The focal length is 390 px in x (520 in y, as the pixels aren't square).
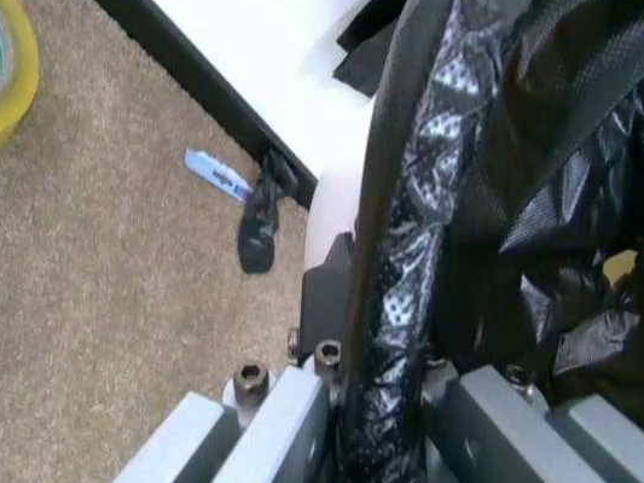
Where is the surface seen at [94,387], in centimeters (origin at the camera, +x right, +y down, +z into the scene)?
(-21.3, 10.2, 36.2)

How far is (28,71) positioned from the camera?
1.060 feet

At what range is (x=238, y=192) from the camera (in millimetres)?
524

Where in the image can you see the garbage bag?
(505, 169)

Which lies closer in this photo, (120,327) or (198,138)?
(120,327)

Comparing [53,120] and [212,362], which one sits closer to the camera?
[53,120]

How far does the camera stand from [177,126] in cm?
46.8

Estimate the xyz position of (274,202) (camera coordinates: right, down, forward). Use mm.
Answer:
(-66, -41, 562)

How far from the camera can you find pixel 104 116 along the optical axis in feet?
1.334

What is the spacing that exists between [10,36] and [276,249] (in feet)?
1.105

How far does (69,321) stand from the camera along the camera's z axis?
354 mm

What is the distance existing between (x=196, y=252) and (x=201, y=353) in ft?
0.291

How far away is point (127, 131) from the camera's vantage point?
42.2 centimetres

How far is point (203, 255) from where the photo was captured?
47.3 cm

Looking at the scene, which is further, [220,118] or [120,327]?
[220,118]

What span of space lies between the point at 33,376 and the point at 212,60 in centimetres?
29.8

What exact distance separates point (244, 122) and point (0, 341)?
30.7 cm

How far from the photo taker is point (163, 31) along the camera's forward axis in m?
0.433
